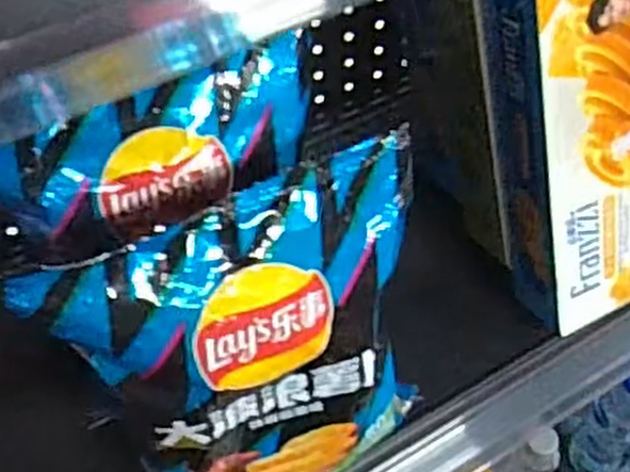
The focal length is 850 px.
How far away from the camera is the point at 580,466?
970 millimetres

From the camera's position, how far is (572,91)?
1.347 ft

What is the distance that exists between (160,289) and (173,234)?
2.1 centimetres

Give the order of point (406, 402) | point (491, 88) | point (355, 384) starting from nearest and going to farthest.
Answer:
point (355, 384)
point (491, 88)
point (406, 402)

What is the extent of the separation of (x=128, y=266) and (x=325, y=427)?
0.462ft

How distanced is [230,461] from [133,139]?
0.153 m

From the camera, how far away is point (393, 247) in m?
0.381

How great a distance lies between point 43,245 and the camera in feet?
1.249

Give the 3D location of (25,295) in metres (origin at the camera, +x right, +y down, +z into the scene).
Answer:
(-0.101, 0.021, 0.314)

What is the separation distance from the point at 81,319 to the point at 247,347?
0.064m

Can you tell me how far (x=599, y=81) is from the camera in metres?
0.416

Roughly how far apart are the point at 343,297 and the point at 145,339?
82 mm

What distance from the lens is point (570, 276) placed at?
47.6 cm

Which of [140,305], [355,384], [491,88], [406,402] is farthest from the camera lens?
[406,402]

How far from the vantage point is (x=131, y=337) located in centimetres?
33.0

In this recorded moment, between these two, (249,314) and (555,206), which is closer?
(249,314)

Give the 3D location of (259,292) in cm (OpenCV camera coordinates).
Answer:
(-2.1, 2.3, 34.5)

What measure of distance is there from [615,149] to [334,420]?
0.206 m

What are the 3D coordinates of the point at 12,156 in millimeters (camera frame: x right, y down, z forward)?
(-124, -33, 371)

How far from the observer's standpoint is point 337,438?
1.376ft

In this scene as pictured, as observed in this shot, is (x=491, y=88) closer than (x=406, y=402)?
Yes

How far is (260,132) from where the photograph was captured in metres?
0.404

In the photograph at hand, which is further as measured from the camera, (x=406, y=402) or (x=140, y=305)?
(x=406, y=402)
